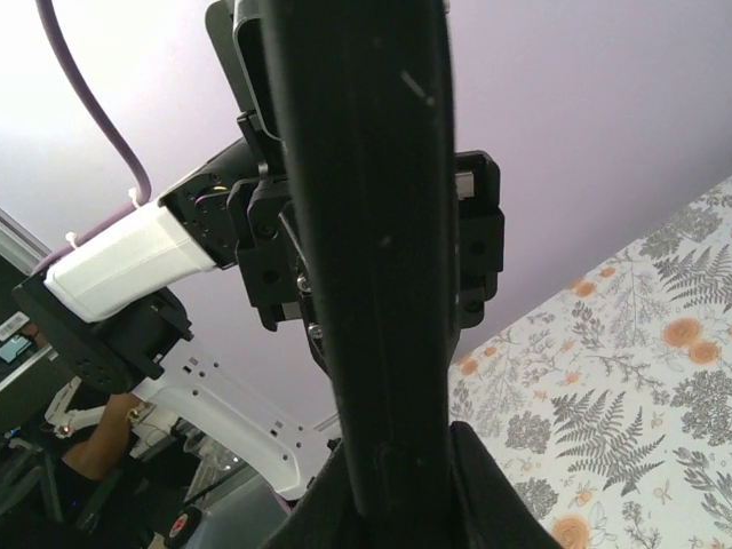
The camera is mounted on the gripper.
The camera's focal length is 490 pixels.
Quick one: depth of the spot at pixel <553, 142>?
685 mm.

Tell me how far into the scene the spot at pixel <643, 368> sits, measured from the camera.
509 mm.

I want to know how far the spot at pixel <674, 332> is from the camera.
516 mm.

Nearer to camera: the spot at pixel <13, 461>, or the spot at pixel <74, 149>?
The spot at pixel <74, 149>.

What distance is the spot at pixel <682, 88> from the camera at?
649 mm.

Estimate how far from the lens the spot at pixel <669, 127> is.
670 mm.

